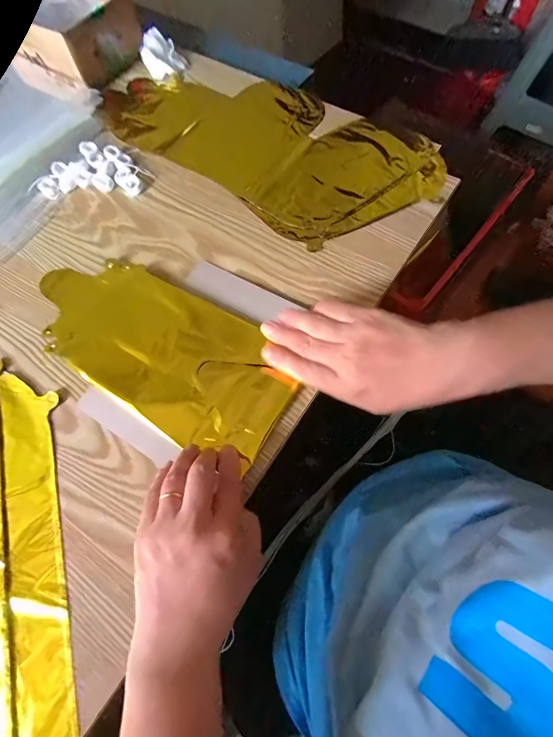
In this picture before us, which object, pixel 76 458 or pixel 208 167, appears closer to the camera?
pixel 76 458

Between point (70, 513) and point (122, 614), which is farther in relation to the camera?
point (70, 513)

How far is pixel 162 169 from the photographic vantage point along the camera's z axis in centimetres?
44.4

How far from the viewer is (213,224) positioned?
407mm

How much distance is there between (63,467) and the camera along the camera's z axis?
0.310m

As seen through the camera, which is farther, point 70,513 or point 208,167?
point 208,167

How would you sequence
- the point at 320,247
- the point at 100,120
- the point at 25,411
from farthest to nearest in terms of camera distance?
the point at 100,120 → the point at 320,247 → the point at 25,411

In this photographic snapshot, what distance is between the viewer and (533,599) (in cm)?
18.4

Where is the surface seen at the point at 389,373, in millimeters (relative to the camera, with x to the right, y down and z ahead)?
(84, 4, 265)

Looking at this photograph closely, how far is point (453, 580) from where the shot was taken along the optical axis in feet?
0.792

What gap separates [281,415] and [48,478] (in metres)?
0.207

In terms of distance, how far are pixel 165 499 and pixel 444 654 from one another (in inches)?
7.49

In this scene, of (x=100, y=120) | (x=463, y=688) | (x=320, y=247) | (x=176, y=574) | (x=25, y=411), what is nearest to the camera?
(x=463, y=688)

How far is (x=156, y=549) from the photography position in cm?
23.0

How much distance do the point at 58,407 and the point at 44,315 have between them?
0.108 metres

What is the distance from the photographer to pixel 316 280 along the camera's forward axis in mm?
368

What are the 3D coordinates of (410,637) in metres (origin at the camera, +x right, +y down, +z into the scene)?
(0.089, 0.178, 0.235)

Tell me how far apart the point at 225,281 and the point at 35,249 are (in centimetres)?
23.1

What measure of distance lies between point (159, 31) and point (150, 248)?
38.0 cm

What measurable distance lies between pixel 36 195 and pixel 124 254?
0.155 meters

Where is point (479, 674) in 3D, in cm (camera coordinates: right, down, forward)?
(10.3, 15.5, 18.0)

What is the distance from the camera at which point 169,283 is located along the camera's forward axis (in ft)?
1.199

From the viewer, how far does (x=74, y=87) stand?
19.21 inches
